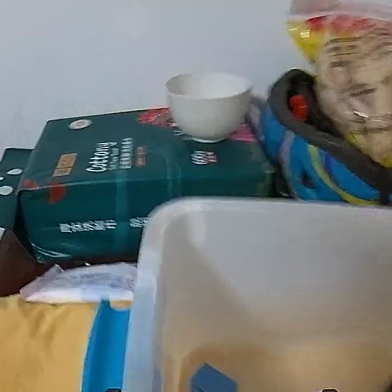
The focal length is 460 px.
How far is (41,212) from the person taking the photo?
459mm

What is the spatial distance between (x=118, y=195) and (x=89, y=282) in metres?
0.100

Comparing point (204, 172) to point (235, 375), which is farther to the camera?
point (204, 172)

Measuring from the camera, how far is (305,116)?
50.0 centimetres

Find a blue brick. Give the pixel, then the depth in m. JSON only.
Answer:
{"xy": [213, 385], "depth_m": 0.314}

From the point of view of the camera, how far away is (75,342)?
35.1 centimetres

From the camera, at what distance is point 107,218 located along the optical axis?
0.468 m

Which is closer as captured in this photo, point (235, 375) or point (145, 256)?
point (145, 256)

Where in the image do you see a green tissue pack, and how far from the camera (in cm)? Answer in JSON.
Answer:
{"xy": [124, 179], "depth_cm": 45.1}

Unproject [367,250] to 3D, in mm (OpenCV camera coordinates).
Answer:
(114, 33, 287)

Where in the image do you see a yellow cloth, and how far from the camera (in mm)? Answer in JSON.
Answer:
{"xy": [8, 351], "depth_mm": 333}

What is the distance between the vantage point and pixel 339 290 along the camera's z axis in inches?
12.21

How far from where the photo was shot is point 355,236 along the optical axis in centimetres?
28.2

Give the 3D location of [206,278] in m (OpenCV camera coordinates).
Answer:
(0.007, 0.055, 0.300)

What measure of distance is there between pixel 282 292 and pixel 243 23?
395 mm

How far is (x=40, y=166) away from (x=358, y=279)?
0.353 metres

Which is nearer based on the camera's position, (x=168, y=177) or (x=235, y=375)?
(x=235, y=375)

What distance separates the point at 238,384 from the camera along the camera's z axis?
12.81 inches

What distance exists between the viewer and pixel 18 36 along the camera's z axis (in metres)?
0.549

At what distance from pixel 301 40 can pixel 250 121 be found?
0.132 meters

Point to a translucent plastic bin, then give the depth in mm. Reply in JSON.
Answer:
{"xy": [344, 253], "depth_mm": 290}

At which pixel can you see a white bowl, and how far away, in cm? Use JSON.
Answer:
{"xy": [208, 105], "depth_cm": 47.7}
